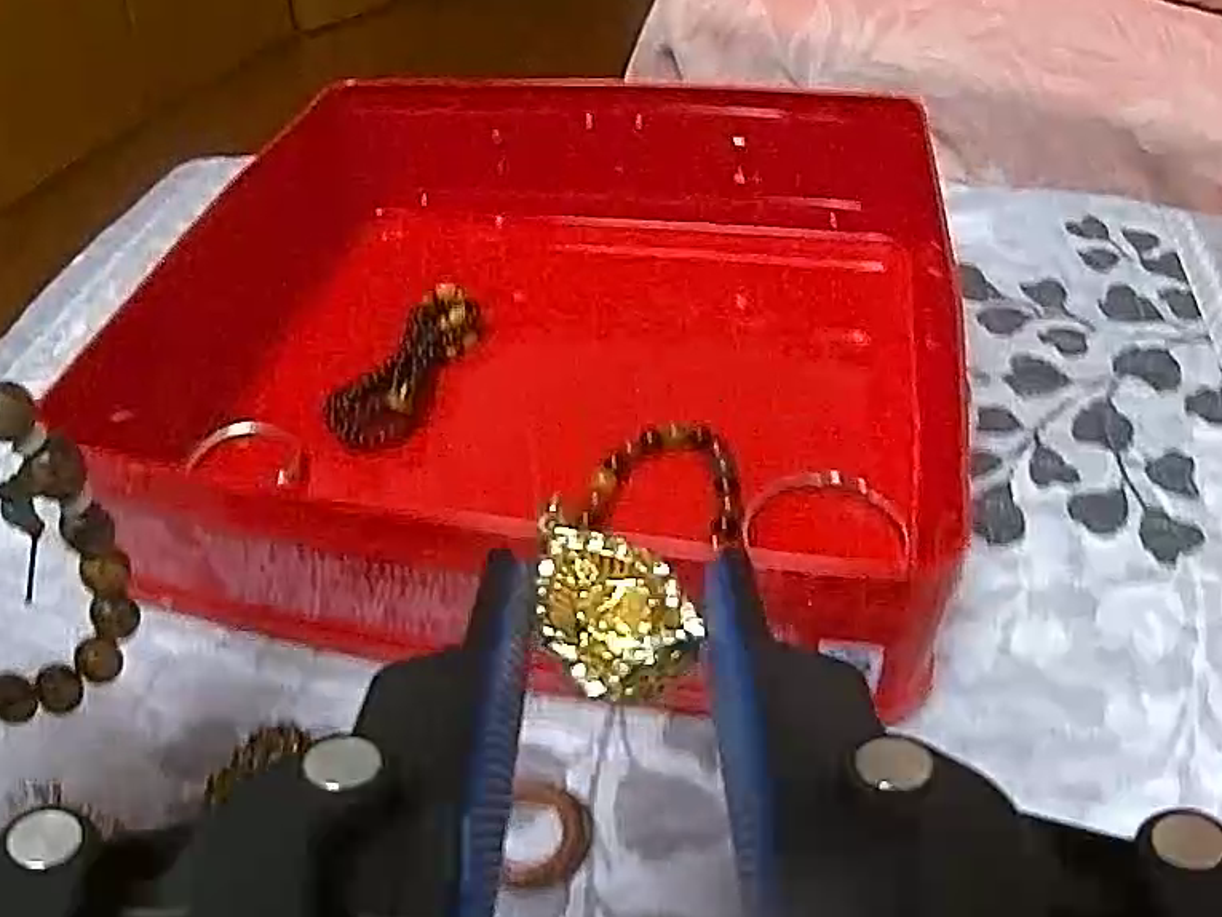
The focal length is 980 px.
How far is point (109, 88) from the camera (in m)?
1.509
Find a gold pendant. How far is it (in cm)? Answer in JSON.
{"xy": [617, 619], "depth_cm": 12.0}
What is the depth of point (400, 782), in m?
0.076
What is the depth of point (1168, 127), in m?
0.638
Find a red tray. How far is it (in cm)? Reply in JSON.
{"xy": [733, 258], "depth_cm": 39.5}
